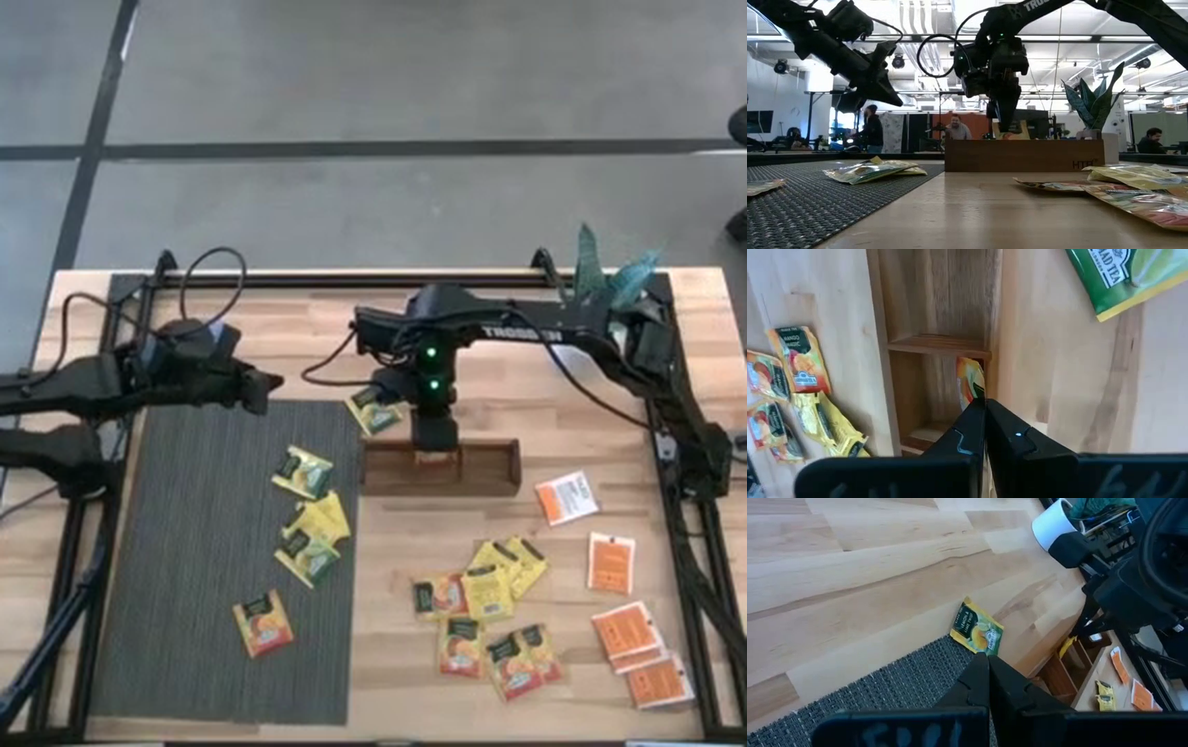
[request] What's the camera depth reading for the yellow-green sachet @ (976,631)? Roughly is fine. Don't use digits.
[reply] twenty-nine centimetres
[request] how far away is the white cup @ (1054,524) from the camera in this shot
Roughly is fine. Don't use digits.
[reply] forty-eight centimetres
[request] Depth to the point at (907,557), please. Roughly is fine. Don't use digits.
[reply] twenty-eight centimetres
[request] The yellow-green sachet @ (976,631) to the white cup @ (1054,524), how far? Roughly is fine. Don't use digits.
[reply] thirty-four centimetres
[request] Estimate the camera's range to the point at (834,547). Roughly is fine. Don't use digits.
[reply] twenty-three centimetres
[request] What's the camera's distance to the point at (794,583)? Roughly is fine. Don't use digits.
[reply] nineteen centimetres
[request] Which is the closer of the two, the point at (1062,667) or the point at (892,543)?
[reply] the point at (892,543)
